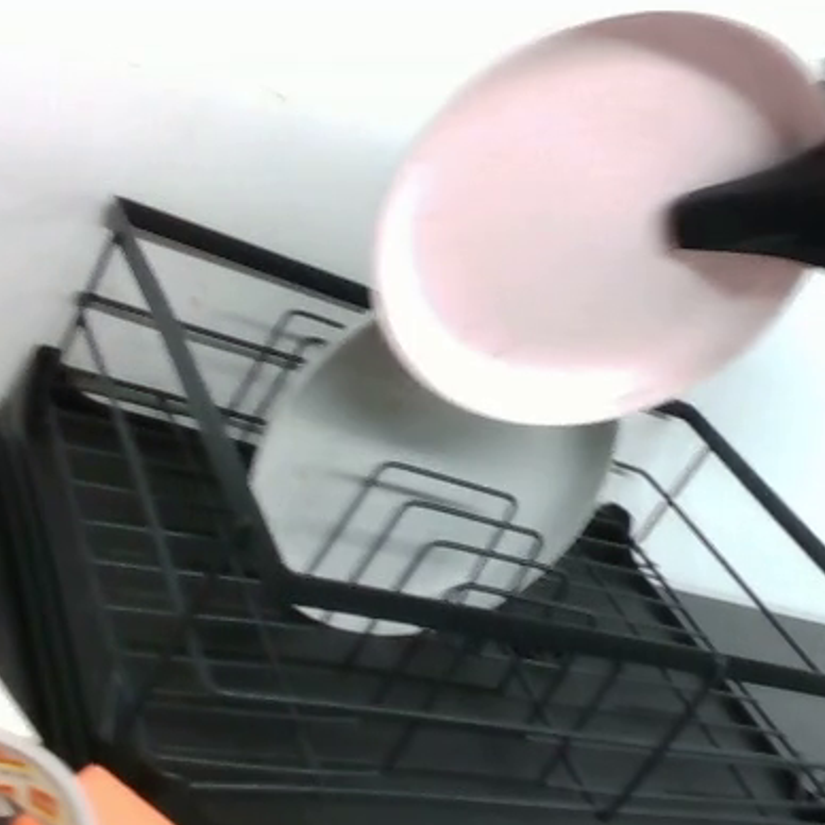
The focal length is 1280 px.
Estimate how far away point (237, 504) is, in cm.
45.6
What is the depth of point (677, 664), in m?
0.529
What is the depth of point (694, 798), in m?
0.678
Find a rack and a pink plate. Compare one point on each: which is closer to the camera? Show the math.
Rack: pixel (585, 734), depth ≈ 64.1 cm
Pink plate: pixel (539, 298), depth ≈ 54.0 cm
Compare the depths: 54.0 < 64.1
Closer to the camera: pink plate
